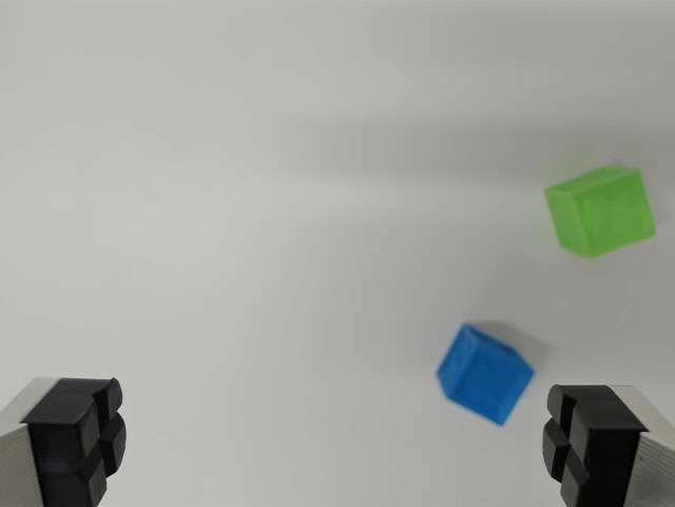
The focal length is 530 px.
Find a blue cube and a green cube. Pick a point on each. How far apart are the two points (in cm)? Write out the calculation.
Blue cube: at (484, 372), depth ≈ 43.6 cm
Green cube: at (600, 210), depth ≈ 41.3 cm
Difference across the image ≈ 15.4 cm
Depth difference = 43.6 - 41.3 = 2.3 cm
Straight-line distance = √(difference across the image² + depth difference²) = √(15.4² + 2.3²) = 15.6 cm
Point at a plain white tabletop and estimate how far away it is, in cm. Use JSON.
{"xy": [264, 210], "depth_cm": 46.5}
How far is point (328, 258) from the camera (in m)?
0.471
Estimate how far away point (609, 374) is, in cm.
48.6
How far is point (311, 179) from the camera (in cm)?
46.1
